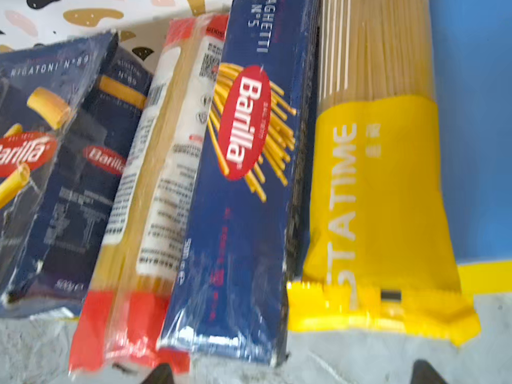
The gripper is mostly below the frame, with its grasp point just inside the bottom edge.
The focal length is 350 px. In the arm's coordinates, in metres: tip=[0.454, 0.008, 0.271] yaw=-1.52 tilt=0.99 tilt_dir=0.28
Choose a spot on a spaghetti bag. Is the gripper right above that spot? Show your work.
Spaghetti bag: at (380, 266)
Spot straight below the gripper: (380, 379)
Offset right in the image ≈ 0.023 m
Offset up in the image ≈ 0.049 m
Image right, in the arm's axes = (cos(yaw), sin(yaw)) = (cos(-1.52), sin(-1.52)) = (0.051, -0.999)
Image up, in the arm's axes = (-sin(yaw), cos(yaw)) = (0.999, 0.051)
Move = offset right × image right + offset up × image up = 0.023 × (0.051, -0.999) + 0.049 × (0.999, 0.051) = (0.050, -0.020) m
New position = tip + move = (0.454, 0.008) + (0.050, -0.020) = (0.504, -0.012) m
Length of the move = √(0.050² + (-0.020)²) = 0.054 m
Lined up (within 0.02 m)? 0.054 ≥ 0.02, so no
